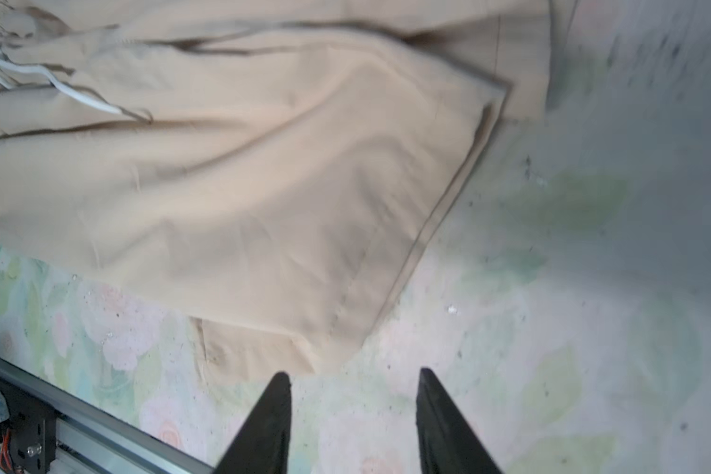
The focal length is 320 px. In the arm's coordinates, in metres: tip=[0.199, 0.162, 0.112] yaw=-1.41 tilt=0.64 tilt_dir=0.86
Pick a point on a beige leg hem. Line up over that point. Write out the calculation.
Beige leg hem: at (382, 300)
Where the gripper would land: (416, 297)
Error right in the image ≈ -0.020 m
Error up in the image ≈ -0.004 m
Image right, in the arm's axes = (cos(yaw), sin(yaw)) = (cos(-1.41), sin(-1.41)) = (0.160, -0.987)
Image up, in the arm's axes = (-sin(yaw), cos(yaw)) = (0.987, 0.160)
Move = error right · image right + error up · image up = -0.020 · (0.160, -0.987) + (-0.004) · (0.987, 0.160) = (-0.007, 0.019) m
New position = tip + move = (0.199, 0.162) + (-0.007, 0.019) = (0.192, 0.181) m
Length of the move = √((-0.007)² + 0.019²) = 0.02025 m
Lined up already (within 0.02 m)? 0.02025 ≥ 0.02, so no
